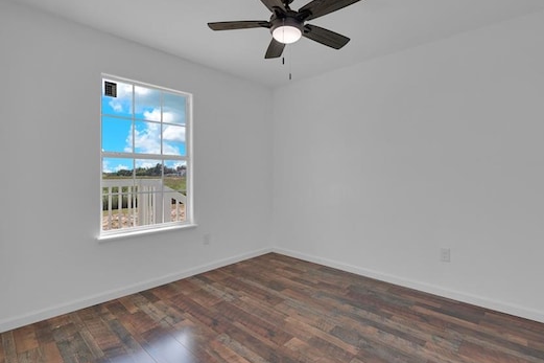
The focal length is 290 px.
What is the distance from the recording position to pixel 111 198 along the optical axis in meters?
3.14

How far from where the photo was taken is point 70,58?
272 cm

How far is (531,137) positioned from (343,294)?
88.6 inches

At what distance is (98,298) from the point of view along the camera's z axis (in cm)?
291

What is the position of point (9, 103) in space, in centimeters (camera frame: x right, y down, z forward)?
(-211, -64, 245)

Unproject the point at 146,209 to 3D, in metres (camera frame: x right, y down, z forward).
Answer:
(-1.43, 0.32, 3.43)

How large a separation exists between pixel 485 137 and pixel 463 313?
5.29ft

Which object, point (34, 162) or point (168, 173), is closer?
point (34, 162)

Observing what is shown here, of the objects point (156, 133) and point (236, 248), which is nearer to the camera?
point (156, 133)

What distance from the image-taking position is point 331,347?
208 cm

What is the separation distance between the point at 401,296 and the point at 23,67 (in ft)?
13.2

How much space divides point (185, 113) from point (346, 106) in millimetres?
2061

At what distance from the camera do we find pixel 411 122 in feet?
9.83

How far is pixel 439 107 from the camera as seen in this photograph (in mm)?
2791

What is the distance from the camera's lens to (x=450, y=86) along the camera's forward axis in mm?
2710

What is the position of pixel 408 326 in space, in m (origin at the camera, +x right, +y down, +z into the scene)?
(1.13, 1.19, 2.32)

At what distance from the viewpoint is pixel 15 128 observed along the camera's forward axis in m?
2.49

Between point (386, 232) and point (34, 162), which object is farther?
point (386, 232)

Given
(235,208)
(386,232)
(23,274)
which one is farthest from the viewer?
(235,208)

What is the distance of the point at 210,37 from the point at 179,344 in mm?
2749

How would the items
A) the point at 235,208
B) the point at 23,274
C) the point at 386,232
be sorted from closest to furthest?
the point at 23,274 < the point at 386,232 < the point at 235,208

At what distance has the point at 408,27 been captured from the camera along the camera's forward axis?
2.56 meters

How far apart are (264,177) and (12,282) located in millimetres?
2960
